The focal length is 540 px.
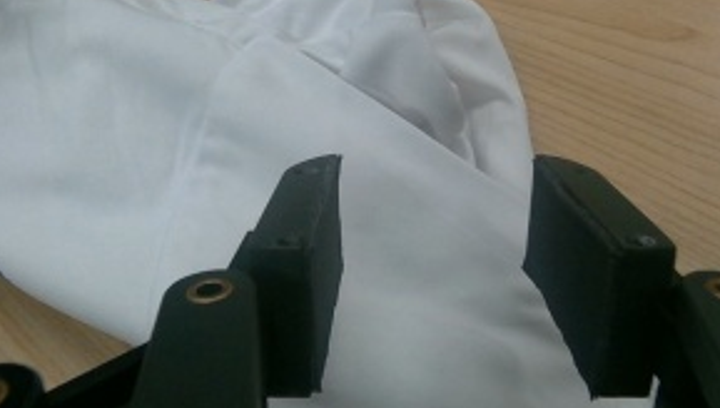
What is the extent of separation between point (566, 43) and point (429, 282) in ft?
0.372

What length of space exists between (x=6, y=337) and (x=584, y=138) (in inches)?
7.11

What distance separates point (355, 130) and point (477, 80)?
6.8 cm

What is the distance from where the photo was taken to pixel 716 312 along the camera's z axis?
6.0cm

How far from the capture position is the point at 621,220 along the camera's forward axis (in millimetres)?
69

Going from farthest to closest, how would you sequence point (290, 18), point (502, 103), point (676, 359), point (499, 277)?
point (502, 103), point (290, 18), point (499, 277), point (676, 359)

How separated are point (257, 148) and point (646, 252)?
0.069 meters

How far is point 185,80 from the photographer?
0.352ft

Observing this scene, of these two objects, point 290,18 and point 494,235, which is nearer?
point 494,235

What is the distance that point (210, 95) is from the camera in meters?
0.105

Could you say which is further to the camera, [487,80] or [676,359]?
[487,80]

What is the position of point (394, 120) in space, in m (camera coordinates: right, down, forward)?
(0.007, -0.017, 0.108)

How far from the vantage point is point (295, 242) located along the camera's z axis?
6.8 centimetres

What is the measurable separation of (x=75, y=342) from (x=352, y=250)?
10.6cm

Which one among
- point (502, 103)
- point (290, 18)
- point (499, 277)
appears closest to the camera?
point (499, 277)

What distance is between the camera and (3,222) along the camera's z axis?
10.7cm

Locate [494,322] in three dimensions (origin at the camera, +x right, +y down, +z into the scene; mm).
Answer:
(24, 21, 97)

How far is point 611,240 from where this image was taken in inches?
2.57

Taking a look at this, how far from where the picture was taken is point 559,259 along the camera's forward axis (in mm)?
79

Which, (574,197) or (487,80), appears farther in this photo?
(487,80)

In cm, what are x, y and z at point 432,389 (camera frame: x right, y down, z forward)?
(1.2, 3.1, 9.1)

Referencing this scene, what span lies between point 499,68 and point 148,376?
5.57 inches

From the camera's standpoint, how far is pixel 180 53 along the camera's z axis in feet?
0.359
